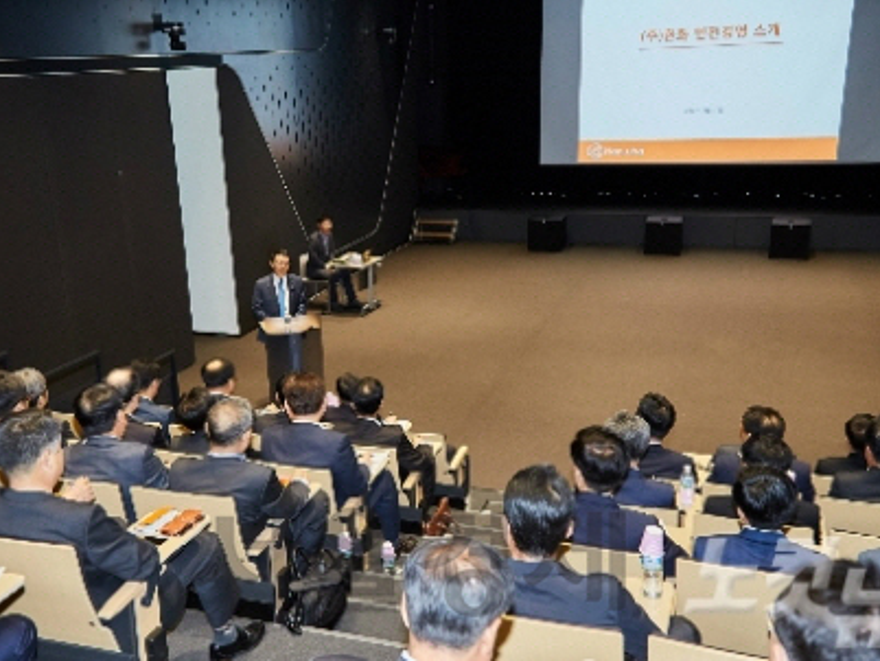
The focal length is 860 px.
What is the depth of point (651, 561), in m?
3.153
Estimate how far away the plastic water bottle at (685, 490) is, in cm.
428.9
